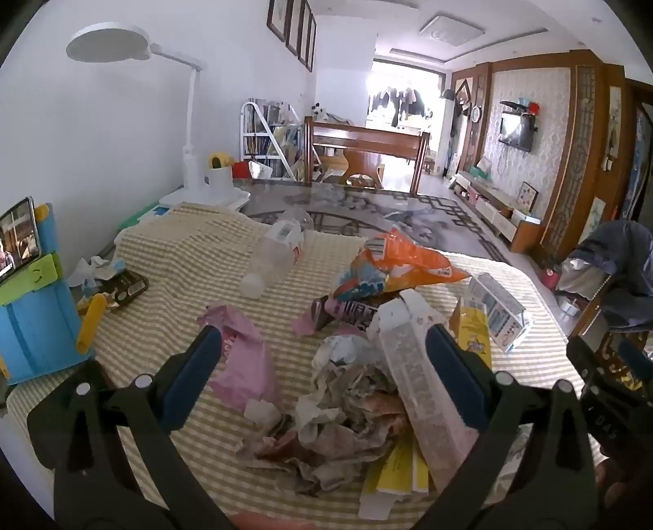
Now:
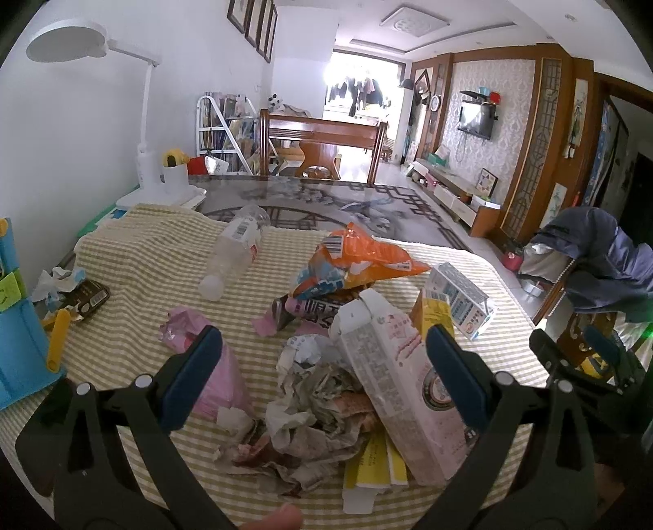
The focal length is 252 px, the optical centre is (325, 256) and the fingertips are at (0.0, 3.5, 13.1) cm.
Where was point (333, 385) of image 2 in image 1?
[367, 384]
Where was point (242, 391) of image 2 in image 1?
[274, 386]
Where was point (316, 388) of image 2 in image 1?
[350, 385]
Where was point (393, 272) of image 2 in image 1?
[434, 277]
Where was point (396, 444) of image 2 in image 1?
[423, 451]
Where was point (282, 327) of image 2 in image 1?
[320, 327]
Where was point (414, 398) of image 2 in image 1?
[446, 402]
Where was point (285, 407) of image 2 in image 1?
[317, 401]
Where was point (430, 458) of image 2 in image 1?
[454, 468]
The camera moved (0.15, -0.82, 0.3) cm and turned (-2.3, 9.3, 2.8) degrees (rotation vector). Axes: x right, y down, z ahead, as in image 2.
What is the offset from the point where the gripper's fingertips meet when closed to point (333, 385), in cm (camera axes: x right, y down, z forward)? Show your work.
Same point in image 1: (367, 384)
Lens distortion: significant, but it mostly cancels in the depth
Corrected for the turn = (367, 384) rotated by (2.3, -9.3, -2.8) degrees = (331, 369)
Shift in y = 369 - 385 = -16 px
Pixels from centre = 369 - 256 = 113 px
Depth = (focal length · move down - pixels from centre · move ahead) / shift = (252 · (-0.82) - 113 · 0.3) / (-16) = (-206.64 - 33.9) / (-16) = -240.54 / (-16) = 15.0 cm
Right of the camera ≈ 0.5 cm
Down from the camera ≈ 8.5 cm
From the fingertips = (right, down, depth) - fingertips = (0.5, 8.5, 15.0) - (0.0, 3.5, 13.1) = (0.5, 5.0, 1.9) cm
If I closed now, would that point be between the fingertips? no
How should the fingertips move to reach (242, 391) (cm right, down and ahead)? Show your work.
Same point in image 1: (274, 386)
Lens distortion: too large to triangulate
Estimated depth ≈ 20.0 cm
Right of the camera ≈ -7.7 cm
Down from the camera ≈ 12.5 cm
From the fingertips = (right, down, depth) - fingertips = (-7.7, 12.5, 20.0) - (0.0, 3.5, 13.1) = (-7.7, 9.0, 6.9) cm
If I closed now, would that point be between the fingertips? no
